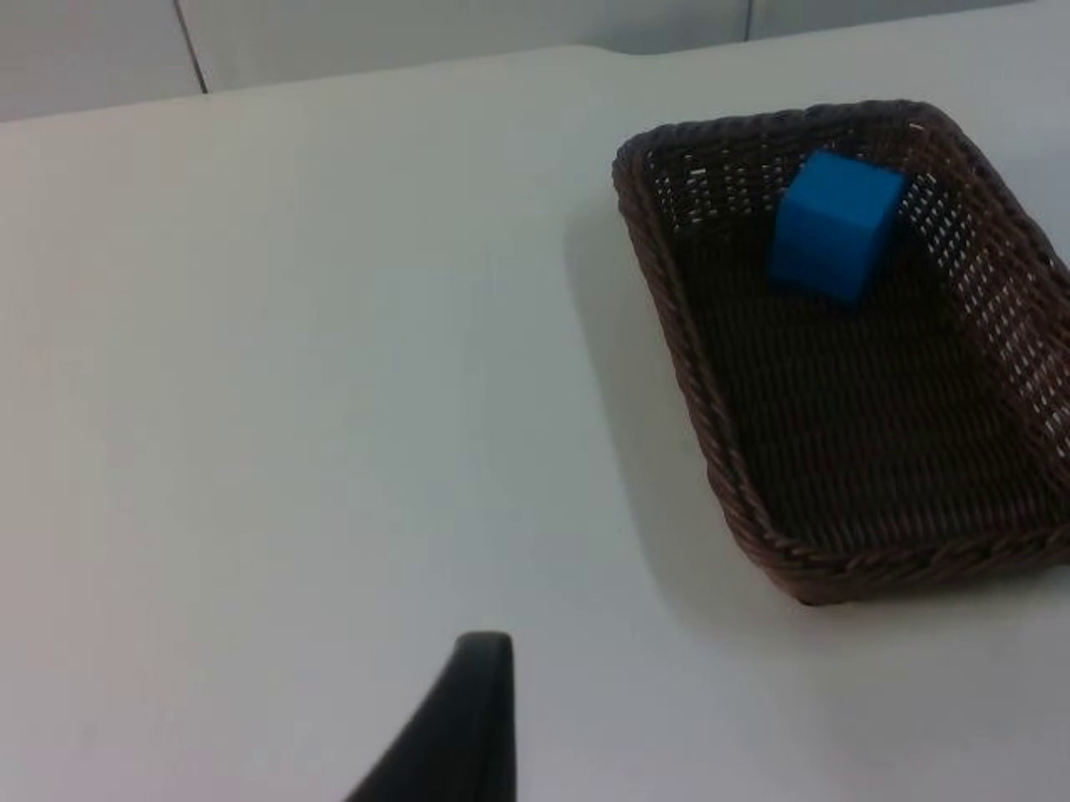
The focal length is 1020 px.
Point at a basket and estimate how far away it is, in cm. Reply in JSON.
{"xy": [669, 336], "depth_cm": 46.7}
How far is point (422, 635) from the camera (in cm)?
44.2
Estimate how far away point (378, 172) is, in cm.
65.8
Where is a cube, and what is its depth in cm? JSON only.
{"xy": [836, 224], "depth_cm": 51.3}
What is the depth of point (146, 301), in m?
0.584
